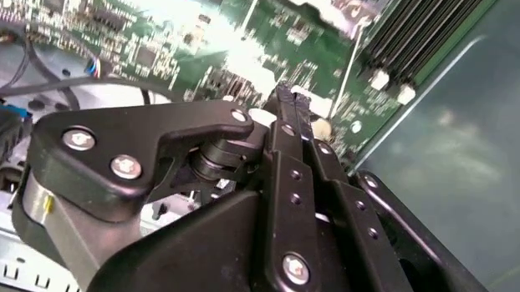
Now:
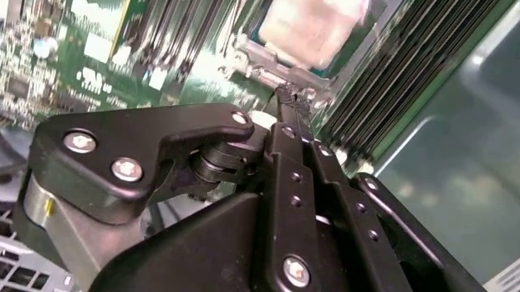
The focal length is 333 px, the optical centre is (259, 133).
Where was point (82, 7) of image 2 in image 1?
out of view
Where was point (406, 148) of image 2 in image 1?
[451, 72]
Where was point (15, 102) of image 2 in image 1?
[50, 17]
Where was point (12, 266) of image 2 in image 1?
hidden
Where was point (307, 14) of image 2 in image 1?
out of view
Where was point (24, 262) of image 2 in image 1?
hidden
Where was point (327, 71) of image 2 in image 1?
out of view
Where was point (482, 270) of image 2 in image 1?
out of view
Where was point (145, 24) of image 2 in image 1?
out of view
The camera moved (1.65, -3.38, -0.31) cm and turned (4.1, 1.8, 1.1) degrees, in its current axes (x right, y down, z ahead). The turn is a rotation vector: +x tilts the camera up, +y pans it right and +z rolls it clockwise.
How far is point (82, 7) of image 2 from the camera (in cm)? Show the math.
Match in image 1: out of view, so can't triangulate
Depth: about 17.2 cm
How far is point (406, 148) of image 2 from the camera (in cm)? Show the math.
Match in image 1: (451, 72)
Lens distortion: small
Corrected for the turn = (451, 72) rotated by (-4.1, -1.8, -1.1) degrees = (434, 94)
Disparity in y = 94 - 148 = -54 px
Pixels from centre = 94 - 133 = -39 px
Depth = (focal length * move down - pixels from centre * move ahead) / disparity = (333 * (-3.38) - (-39) * (-0.31)) / (-54) = (-1125.54 - 12.09) / (-54) = -1137.63 / (-54) = 21.1 cm
